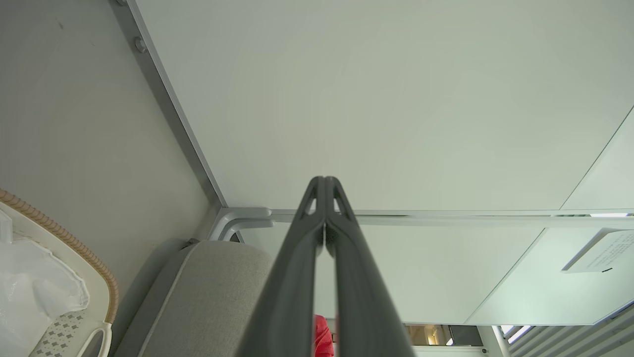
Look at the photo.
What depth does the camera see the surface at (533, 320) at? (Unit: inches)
Roughly 50.2 in.

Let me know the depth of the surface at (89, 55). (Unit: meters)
I'd say 0.461 m.

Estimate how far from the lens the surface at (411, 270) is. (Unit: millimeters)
About 1039 mm.

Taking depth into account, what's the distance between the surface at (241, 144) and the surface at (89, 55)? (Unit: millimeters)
Approximately 370 mm.

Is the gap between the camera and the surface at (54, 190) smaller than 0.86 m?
Yep.

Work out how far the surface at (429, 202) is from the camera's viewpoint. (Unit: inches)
30.8 in.

